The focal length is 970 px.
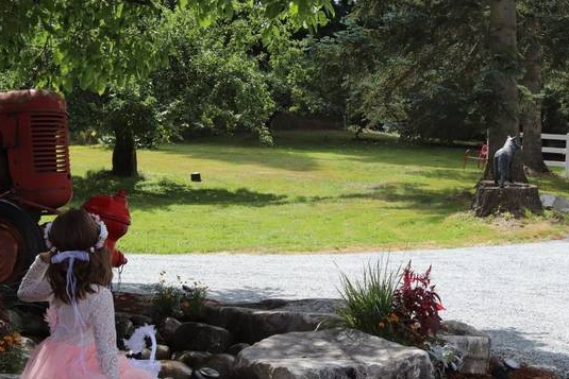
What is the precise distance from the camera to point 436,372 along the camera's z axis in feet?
18.1

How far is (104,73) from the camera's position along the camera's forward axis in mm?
8860

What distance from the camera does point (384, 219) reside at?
58.6 ft

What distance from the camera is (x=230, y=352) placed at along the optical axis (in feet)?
19.9

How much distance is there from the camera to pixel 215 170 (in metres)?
28.1

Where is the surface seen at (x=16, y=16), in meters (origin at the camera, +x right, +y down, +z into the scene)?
(-2.09, -1.36, 7.88)

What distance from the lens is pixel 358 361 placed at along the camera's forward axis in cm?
523

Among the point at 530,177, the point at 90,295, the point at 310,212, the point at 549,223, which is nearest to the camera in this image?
the point at 90,295

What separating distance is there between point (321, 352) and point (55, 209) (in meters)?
2.60

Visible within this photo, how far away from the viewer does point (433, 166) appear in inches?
1239

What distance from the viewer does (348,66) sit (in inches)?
857

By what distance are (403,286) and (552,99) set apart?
2617 centimetres

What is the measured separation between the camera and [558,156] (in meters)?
34.4

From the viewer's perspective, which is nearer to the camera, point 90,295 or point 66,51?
point 90,295

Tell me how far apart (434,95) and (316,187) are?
256 inches

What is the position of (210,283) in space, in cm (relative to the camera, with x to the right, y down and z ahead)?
(-78, 100, 1028)

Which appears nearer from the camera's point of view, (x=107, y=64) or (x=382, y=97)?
(x=107, y=64)

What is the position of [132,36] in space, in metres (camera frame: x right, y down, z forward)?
(-1.35, -1.37, 8.88)

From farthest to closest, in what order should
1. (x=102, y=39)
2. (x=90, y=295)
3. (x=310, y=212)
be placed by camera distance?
(x=310, y=212), (x=102, y=39), (x=90, y=295)

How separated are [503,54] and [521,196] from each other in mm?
3433

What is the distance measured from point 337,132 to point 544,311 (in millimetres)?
37800

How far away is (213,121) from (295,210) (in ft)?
12.9

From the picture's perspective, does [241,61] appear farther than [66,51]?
Yes
